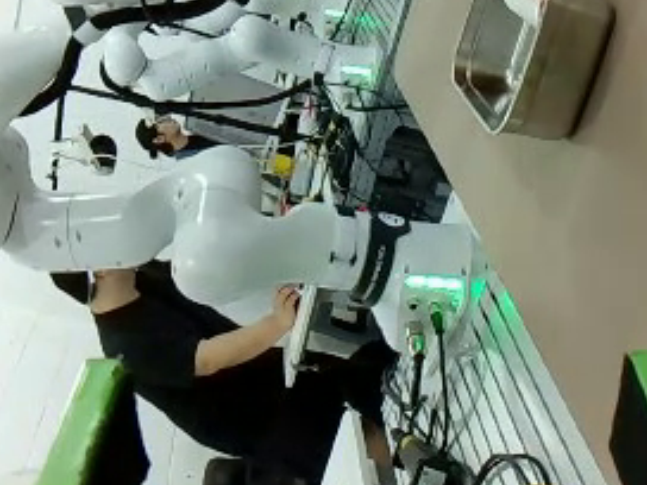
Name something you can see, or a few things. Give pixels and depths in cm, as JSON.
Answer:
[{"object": "pan", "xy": [534, 63], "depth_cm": 55.5}]

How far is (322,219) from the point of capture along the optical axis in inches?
44.33

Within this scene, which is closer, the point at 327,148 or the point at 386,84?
the point at 386,84

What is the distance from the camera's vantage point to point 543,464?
2.782 ft

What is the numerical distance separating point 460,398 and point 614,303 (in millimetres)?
642

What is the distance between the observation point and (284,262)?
3.677 feet

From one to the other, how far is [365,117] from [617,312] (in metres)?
1.818

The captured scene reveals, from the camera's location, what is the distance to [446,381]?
111.8 centimetres

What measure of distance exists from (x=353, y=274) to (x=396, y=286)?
58 millimetres

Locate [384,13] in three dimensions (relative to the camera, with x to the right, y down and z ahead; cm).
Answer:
(16.9, -65.0, 240.0)

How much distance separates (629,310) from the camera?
483 mm

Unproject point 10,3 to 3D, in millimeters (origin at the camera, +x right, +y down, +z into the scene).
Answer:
(-1686, -1233, 4301)

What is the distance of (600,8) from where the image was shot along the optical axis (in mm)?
565

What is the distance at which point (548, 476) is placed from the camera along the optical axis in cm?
83.6

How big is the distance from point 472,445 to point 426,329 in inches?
6.93

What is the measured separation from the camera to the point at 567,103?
58.0 centimetres
